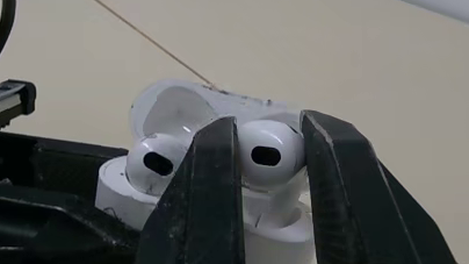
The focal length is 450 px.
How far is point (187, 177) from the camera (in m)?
0.07
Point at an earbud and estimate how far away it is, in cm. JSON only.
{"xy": [154, 157], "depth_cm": 10.7}
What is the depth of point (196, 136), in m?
0.09
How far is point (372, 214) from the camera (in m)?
0.07
